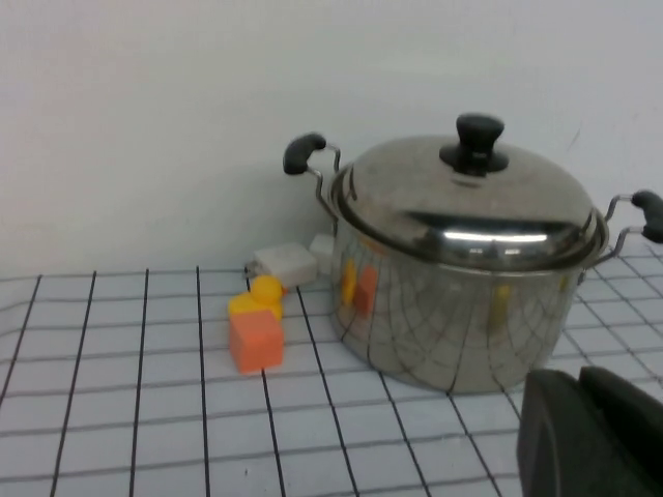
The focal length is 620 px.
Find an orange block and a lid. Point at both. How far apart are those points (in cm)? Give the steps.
Orange block: pixel (256, 331), depth ≈ 50.0 cm
Lid: pixel (466, 201), depth ≈ 45.7 cm
Difference across the image ≈ 18.8 cm
Depth difference = 50.0 − 45.7 = 4.3 cm
Distance = √(difference across the image² + depth difference²) = √(18.8² + 4.3²) = 19.3 cm
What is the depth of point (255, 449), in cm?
43.9
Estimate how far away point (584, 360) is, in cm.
56.3
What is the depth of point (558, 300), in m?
0.477
